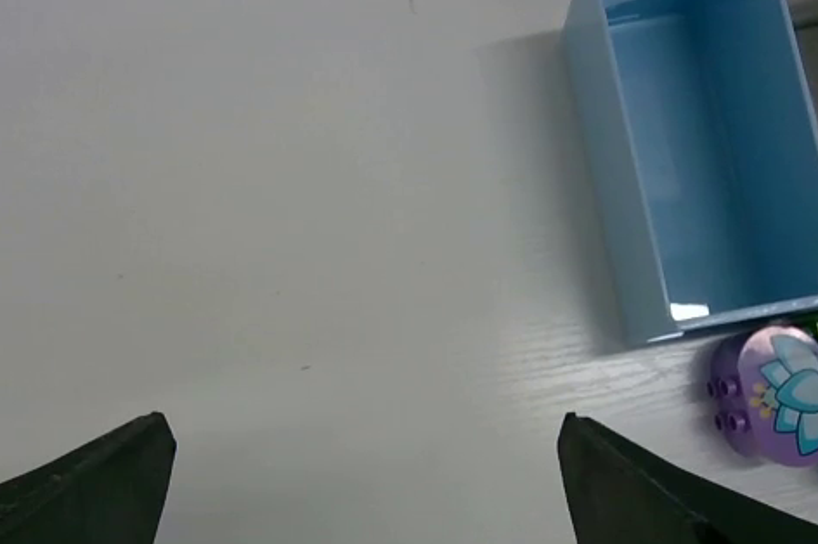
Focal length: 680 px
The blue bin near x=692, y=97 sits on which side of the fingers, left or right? right
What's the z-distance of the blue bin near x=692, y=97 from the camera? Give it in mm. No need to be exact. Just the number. 340
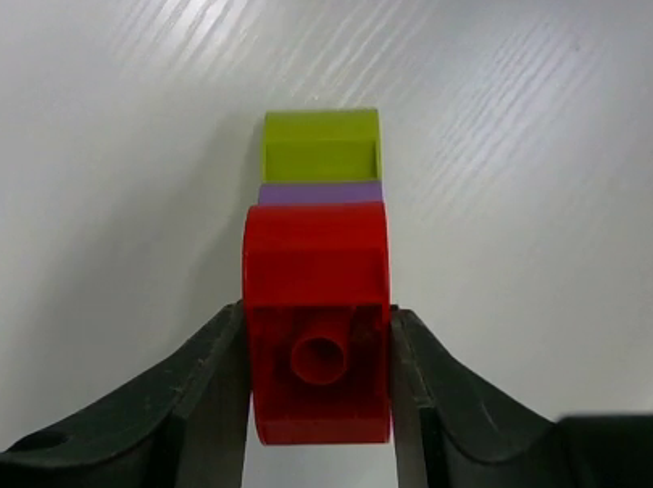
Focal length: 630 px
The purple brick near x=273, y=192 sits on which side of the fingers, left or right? left
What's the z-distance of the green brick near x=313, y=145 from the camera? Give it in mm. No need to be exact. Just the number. 163
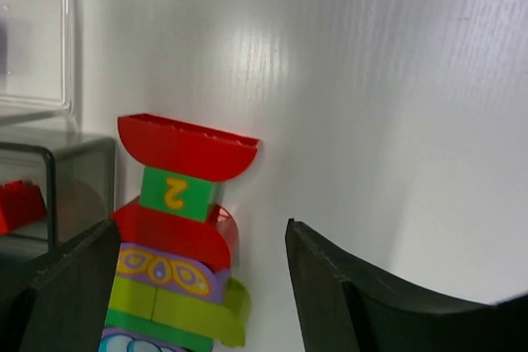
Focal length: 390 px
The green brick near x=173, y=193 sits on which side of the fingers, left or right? left
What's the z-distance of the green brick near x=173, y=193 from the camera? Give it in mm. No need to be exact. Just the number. 174
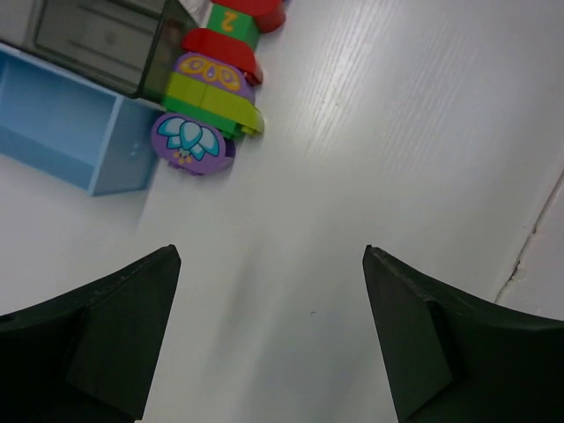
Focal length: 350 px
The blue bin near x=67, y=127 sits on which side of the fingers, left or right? left
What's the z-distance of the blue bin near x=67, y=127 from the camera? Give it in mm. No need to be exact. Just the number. 312
